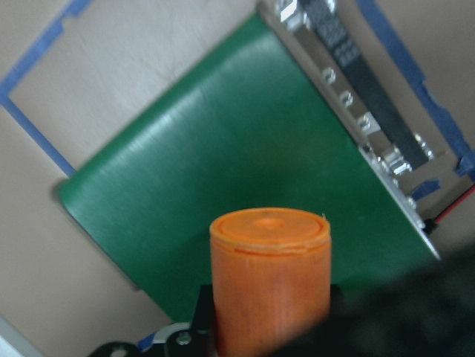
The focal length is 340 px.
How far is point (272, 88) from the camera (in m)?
0.147
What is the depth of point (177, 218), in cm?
17.4
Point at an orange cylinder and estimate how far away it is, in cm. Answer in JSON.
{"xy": [271, 258], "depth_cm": 11.6}
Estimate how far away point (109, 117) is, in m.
0.237
